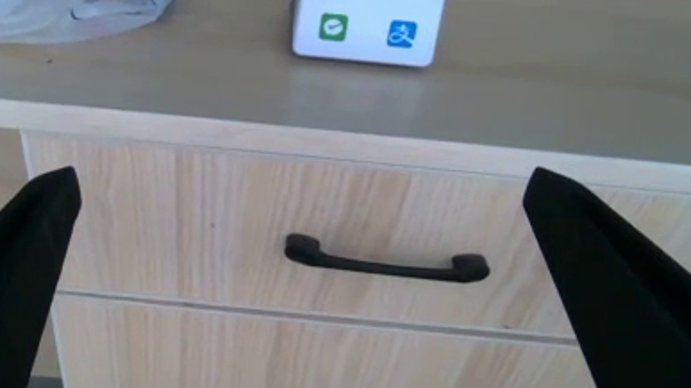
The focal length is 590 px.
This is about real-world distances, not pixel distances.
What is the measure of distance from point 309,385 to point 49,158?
26.2cm

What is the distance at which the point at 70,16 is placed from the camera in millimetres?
340

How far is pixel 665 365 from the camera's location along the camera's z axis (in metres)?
0.089

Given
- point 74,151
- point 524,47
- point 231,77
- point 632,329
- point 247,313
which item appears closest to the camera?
point 632,329

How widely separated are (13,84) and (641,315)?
0.318m

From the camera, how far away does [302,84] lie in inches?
14.17

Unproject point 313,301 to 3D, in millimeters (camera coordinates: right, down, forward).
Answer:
(-23, 75, 400)

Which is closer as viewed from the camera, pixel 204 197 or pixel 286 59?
pixel 204 197

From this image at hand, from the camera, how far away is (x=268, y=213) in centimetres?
35.2

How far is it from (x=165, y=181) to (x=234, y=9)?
0.599 feet

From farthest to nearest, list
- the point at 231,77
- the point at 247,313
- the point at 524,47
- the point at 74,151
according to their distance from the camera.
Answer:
the point at 524,47 > the point at 247,313 > the point at 231,77 > the point at 74,151

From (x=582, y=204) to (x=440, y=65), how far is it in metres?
0.318

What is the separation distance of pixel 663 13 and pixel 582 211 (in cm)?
60.2

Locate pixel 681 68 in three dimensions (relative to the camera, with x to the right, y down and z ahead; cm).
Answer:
(25.9, -9.7, 49.7)

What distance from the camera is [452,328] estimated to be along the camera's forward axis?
0.426 m

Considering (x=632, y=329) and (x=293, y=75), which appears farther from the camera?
(x=293, y=75)

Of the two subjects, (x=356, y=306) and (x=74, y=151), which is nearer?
(x=74, y=151)

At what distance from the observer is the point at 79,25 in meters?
0.351

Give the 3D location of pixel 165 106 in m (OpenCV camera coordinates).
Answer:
(-0.099, -0.047, 0.309)

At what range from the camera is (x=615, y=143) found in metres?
0.362

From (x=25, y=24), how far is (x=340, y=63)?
0.196 meters

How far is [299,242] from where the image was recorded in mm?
359

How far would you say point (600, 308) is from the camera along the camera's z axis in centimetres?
10.7
